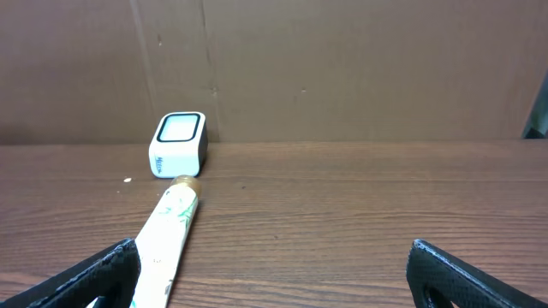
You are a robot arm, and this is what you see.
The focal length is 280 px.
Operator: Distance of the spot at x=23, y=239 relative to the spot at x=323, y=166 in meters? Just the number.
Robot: 0.478
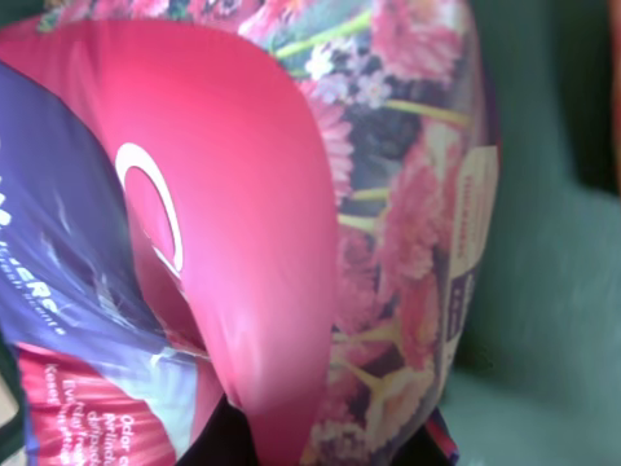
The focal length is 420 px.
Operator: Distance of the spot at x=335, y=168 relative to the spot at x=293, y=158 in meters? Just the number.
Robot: 0.007
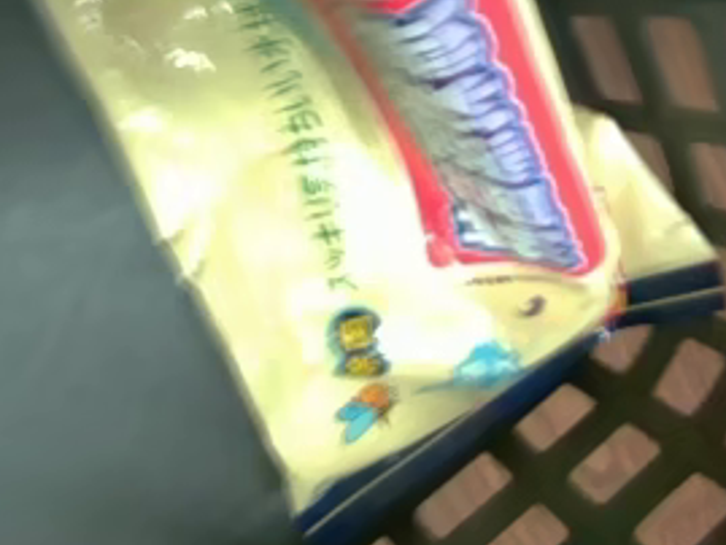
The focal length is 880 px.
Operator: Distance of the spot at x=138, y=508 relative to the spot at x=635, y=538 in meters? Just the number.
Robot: 0.124
